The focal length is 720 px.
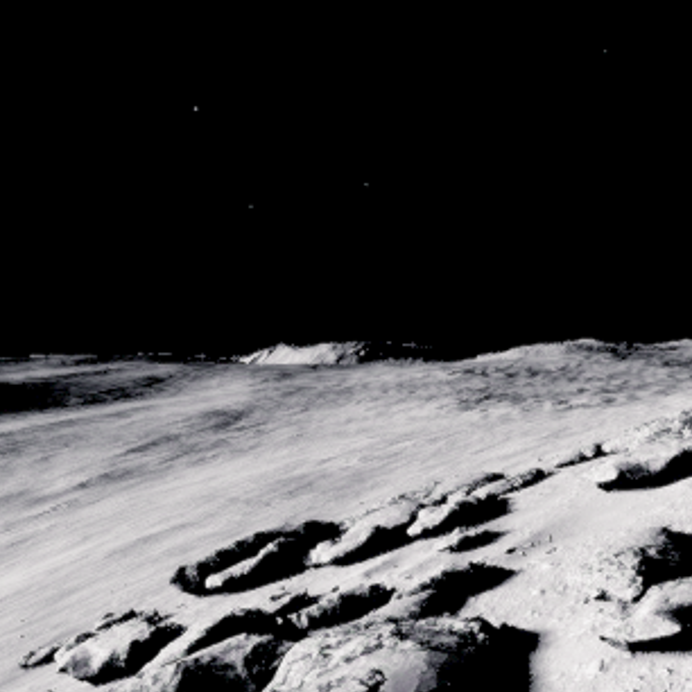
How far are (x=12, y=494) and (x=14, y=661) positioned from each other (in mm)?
29188

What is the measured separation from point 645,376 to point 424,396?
19.0 m

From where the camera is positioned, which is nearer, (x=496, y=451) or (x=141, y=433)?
(x=496, y=451)

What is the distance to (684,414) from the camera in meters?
8.47

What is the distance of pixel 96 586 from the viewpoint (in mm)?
14299

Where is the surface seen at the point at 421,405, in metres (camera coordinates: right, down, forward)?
(5.57, 4.12, 49.48)

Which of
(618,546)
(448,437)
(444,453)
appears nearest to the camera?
(618,546)

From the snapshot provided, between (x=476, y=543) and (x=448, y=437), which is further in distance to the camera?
(x=448, y=437)

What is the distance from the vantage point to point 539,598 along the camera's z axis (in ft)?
15.2

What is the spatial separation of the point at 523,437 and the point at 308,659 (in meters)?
15.4

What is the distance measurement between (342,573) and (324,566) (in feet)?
2.96

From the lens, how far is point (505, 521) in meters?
7.72

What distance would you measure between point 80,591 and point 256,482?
11489 mm

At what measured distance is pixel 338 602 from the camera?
5.98 meters

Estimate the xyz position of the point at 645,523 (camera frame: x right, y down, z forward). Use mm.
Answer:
(2357, 1397, 5409)

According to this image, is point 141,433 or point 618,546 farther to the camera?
point 141,433

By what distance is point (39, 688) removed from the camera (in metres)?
7.97

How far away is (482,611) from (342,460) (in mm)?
22177

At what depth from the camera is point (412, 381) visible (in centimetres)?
7429

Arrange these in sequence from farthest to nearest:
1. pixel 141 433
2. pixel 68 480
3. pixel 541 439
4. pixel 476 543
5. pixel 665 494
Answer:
1. pixel 141 433
2. pixel 68 480
3. pixel 541 439
4. pixel 476 543
5. pixel 665 494

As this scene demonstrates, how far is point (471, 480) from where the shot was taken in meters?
10.7

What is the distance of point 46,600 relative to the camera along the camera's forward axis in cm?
1464

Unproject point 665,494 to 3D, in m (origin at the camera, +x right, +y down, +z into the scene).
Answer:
(2.87, 1.34, 6.12)
